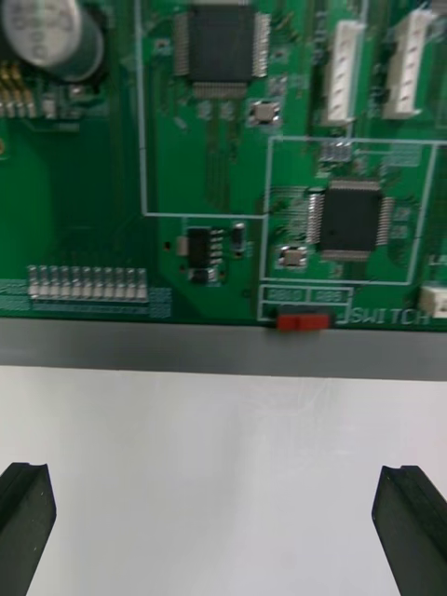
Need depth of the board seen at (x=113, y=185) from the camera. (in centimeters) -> 6.0
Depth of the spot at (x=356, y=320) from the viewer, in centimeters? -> 6.7
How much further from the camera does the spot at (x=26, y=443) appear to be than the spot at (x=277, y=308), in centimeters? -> 18.8
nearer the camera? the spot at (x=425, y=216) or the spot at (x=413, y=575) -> spot at (x=425, y=216)
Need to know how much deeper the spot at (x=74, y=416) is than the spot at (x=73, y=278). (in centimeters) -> 18.2
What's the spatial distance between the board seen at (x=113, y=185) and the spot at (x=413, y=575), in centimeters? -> 10.6
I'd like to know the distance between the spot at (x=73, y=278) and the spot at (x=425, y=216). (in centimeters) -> 6.2
